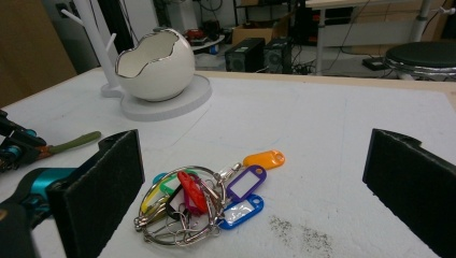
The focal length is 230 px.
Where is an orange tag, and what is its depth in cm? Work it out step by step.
Position in the image: (270, 159)
Edge pixels: (244, 165), (284, 156)
Apparent size = sqrt((284 - 244)^2 + (165 - 156)^2) = 41 px
Physical size: about 4.6 cm
Depth = focal length * physical size / apparent size = 230 * 4.6 / 41 = 25.8 cm
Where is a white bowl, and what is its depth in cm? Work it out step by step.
Position in the image: (154, 66)
Edge pixels: (126, 91), (188, 45)
Apparent size = sqrt((188 - 126)^2 + (91 - 45)^2) = 77 px
Physical size: about 12.4 cm
Depth = focal length * physical size / apparent size = 230 * 12.4 / 77 = 37.0 cm
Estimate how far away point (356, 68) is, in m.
1.980
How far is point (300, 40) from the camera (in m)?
2.752
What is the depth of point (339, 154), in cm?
25.7
